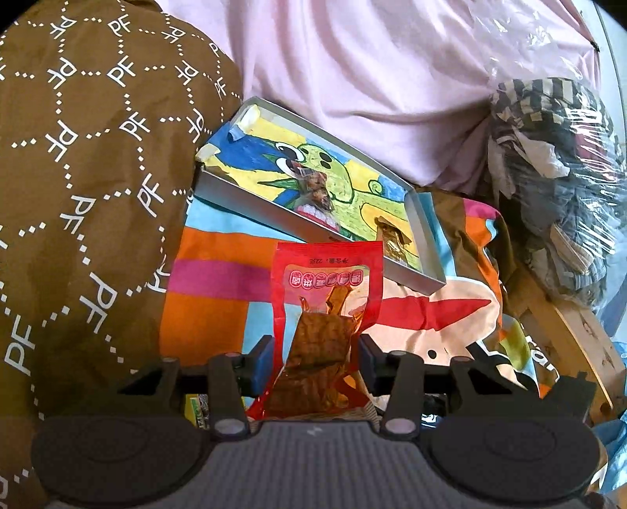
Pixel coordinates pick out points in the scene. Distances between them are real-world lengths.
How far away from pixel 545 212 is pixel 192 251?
1.978ft

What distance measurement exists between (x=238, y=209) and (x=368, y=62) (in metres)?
0.385

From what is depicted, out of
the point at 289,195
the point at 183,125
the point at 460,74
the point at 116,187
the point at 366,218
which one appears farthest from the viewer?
the point at 460,74

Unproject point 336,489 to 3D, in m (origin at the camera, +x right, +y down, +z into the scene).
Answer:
(0.004, 0.039, 0.042)

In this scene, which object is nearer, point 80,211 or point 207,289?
point 80,211

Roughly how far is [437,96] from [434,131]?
92 mm

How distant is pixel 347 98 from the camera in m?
0.460

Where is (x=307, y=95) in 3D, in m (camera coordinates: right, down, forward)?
(-0.013, -0.299, 0.427)

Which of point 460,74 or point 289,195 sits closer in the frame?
point 289,195

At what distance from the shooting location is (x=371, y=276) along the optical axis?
0.618 feet

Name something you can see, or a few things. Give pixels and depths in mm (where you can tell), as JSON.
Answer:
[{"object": "clear-wrapped snack", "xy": [316, 192]}, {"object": "shallow grey tray", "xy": [251, 196], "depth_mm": 284}, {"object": "gold-wrapped snack", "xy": [392, 239], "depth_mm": 420}, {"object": "red snack pouch", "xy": [327, 309]}, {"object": "colourful bedsheet", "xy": [220, 251], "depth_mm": 275}]

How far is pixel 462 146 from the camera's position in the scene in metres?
0.622

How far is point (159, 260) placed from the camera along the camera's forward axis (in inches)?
8.38

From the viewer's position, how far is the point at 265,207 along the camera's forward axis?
0.294 m

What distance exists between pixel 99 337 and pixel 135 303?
0.040 m

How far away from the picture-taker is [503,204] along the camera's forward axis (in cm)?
55.2

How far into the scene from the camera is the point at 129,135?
7.60 inches

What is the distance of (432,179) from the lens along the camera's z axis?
612 millimetres
